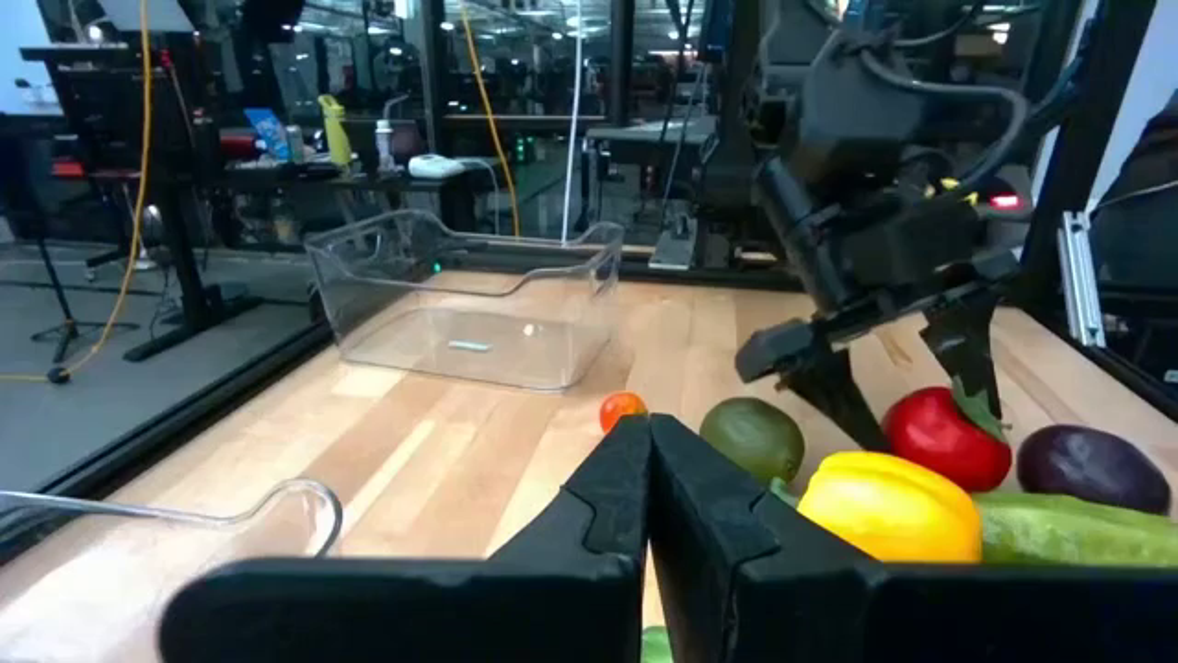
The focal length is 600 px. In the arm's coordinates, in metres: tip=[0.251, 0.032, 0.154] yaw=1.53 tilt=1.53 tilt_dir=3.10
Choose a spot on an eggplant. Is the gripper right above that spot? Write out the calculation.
Eggplant: at (1081, 463)
Where the gripper would land: below the image
Gap right in the image ~ 0.255 m
Gap up in the image ~ 0.181 m
Image right, in the arm's axes = (cos(yaw), sin(yaw)) = (cos(1.53), sin(1.53)) = (0.041, 0.999)
Image up, in the arm's axes = (-sin(yaw), cos(yaw)) = (-0.999, 0.041)
Move = gap right * image right + gap up * image up = 0.255 * (0.041, 0.999) + 0.181 * (-0.999, 0.041) = (-0.170, 0.262) m
Target = tip + move = (0.251, 0.032) + (-0.170, 0.262) = (0.081, 0.294) m
Distance to move = sqrt((-0.170)**2 + 0.262**2) = 0.312 m
Lined up (within 0.02 m)? 0.312 >= 0.02, so no
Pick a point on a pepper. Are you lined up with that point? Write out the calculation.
Pepper: at (880, 500)
Where the gripper would land: below the image
Gap right in the image ~ 0.116 m
Gap up in the image ~ 0.122 m
Image right, in the arm's axes = (cos(yaw), sin(yaw)) = (cos(1.53), sin(1.53)) = (0.041, 0.999)
Image up, in the arm's axes = (-sin(yaw), cos(yaw)) = (-0.999, 0.041)
Move = gap right * image right + gap up * image up = 0.116 * (0.041, 0.999) + 0.122 * (-0.999, 0.041) = (-0.117, 0.121) m
Target = tip + move = (0.251, 0.032) + (-0.117, 0.121) = (0.134, 0.153) m
Distance to move = sqrt((-0.117)**2 + 0.121**2) = 0.168 m
Lined up (within 0.02 m)? 0.168 >= 0.02, so no
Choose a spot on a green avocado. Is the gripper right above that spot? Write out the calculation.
Green avocado: at (750, 431)
Where the gripper would land: below the image
Gap right in the image ~ 0.084 m
Gap up in the image ~ 0.223 m
Image right, in the arm's axes = (cos(yaw), sin(yaw)) = (cos(1.53), sin(1.53)) = (0.041, 0.999)
Image up, in the arm's axes = (-sin(yaw), cos(yaw)) = (-0.999, 0.041)
Move = gap right * image right + gap up * image up = 0.084 * (0.041, 0.999) + 0.223 * (-0.999, 0.041) = (-0.219, 0.093) m
Target = tip + move = (0.251, 0.032) + (-0.219, 0.093) = (0.032, 0.125) m
Distance to move = sqrt((-0.219)**2 + 0.093**2) = 0.238 m
Lined up (within 0.02 m)? 0.238 >= 0.02, so no
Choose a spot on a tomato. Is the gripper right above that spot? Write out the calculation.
Tomato: at (939, 441)
Where the gripper would land: below the image
Gap right in the image ~ 0.185 m
Gap up in the image ~ 0.197 m
Image right, in the arm's axes = (cos(yaw), sin(yaw)) = (cos(1.53), sin(1.53)) = (0.041, 0.999)
Image up, in the arm's axes = (-sin(yaw), cos(yaw)) = (-0.999, 0.041)
Move = gap right * image right + gap up * image up = 0.185 * (0.041, 0.999) + 0.197 * (-0.999, 0.041) = (-0.189, 0.193) m
Target = tip + move = (0.251, 0.032) + (-0.189, 0.193) = (0.062, 0.225) m
Distance to move = sqrt((-0.189)**2 + 0.193**2) = 0.270 m
Lined up (within 0.02 m)? 0.270 >= 0.02, so no
